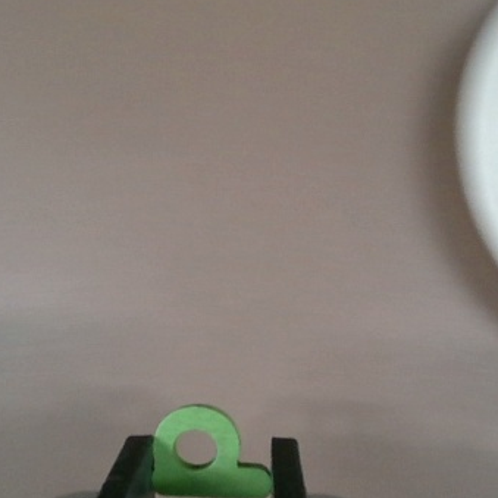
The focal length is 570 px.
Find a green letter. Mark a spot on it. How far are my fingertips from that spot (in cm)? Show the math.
Where the fingertips would meet: at (209, 490), depth ~ 16.4 cm
Green letter: at (229, 476), depth ~ 15.2 cm
Ahead = object depth - fingertip depth = 15.2 - 16.4 = -1.2 cm
Right of the fingertips ~ 0.6 cm
Down from the fingertips ~ -0.8 cm
Total distance = sqrt(ahead**2 + right**2 + down**2) = sqrt((-1.2)**2 + 0.6**2 + (-0.8)**2) = 1.6 cm
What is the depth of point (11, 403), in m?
0.249
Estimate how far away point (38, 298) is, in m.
0.254
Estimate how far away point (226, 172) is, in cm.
25.8
